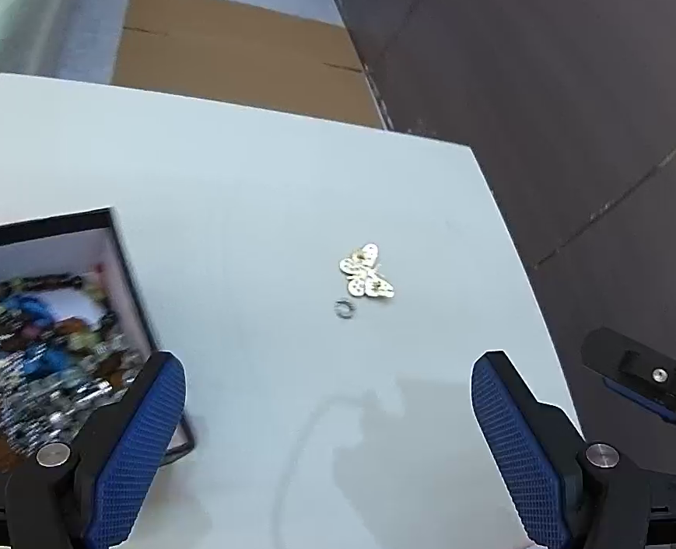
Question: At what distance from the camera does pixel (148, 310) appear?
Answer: Roughly 25.3cm.

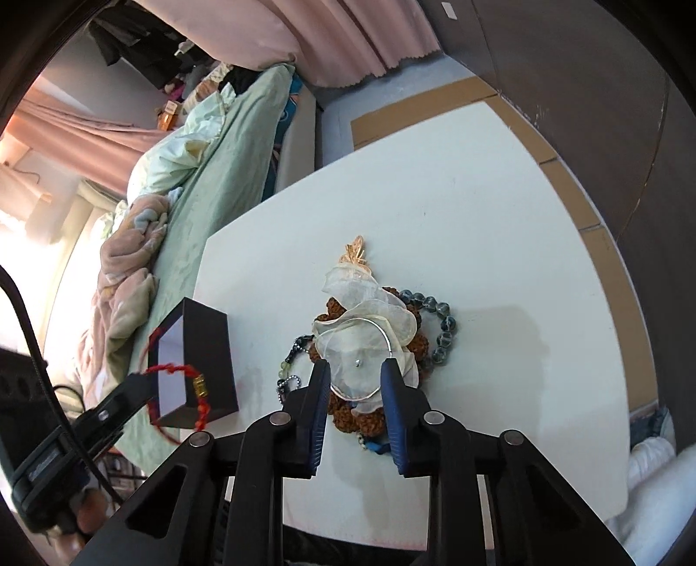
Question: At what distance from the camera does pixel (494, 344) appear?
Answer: Roughly 14.1cm.

